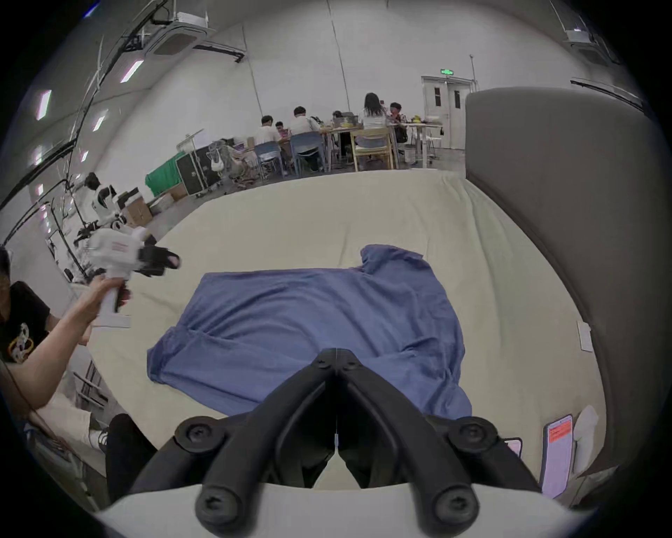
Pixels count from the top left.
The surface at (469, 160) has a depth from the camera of 2.8 ft.
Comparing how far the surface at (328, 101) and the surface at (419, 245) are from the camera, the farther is the surface at (328, 101).
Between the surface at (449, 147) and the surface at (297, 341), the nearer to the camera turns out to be the surface at (297, 341).
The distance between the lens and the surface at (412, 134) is 11.9 ft.
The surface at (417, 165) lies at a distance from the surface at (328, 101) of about 11.1 ft.
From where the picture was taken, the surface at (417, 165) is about 10.1 ft away.
